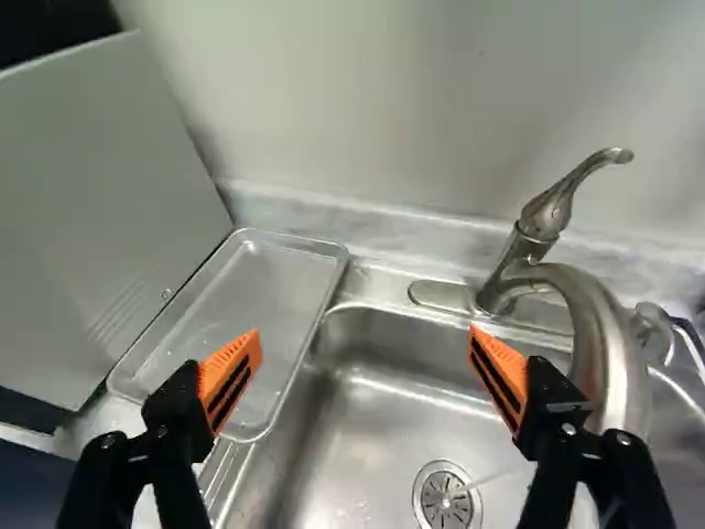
1. Using depth, how far is the spot at pixel column 329, row 160 from the spot at pixel column 429, row 86? Roughly is fine. Don't use digits.
Eighteen centimetres.
2. Please estimate how far the spot at pixel column 651, row 360 lies from the spot at pixel column 631, row 468. Roughly is fine. Don't use digits.
Forty-two centimetres.
3. Of the two, the spot at pixel column 631, row 468 and the spot at pixel column 329, row 160, which is closest to the camera?
The spot at pixel column 631, row 468.
4. Of the spot at pixel column 578, row 230 and the spot at pixel column 429, row 86, which one is farther from the camera?
The spot at pixel column 578, row 230.
